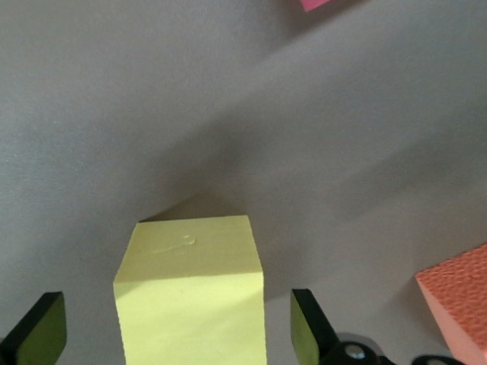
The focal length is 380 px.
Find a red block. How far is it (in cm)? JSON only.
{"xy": [470, 290], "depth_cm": 19.7}
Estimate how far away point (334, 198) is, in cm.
20.8
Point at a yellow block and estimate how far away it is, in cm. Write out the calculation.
Pixel: (188, 280)
Edge pixels: (117, 309), (262, 302)
Size in pixels = √((262 - 117)² + (309 - 302)²) = 145 px
True size ≈ 5.6 cm
Depth = focal length × true size / size in pixels = 380 × 5.6 / 145 = 14.7 cm
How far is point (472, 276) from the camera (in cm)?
20.2
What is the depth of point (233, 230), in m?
0.190
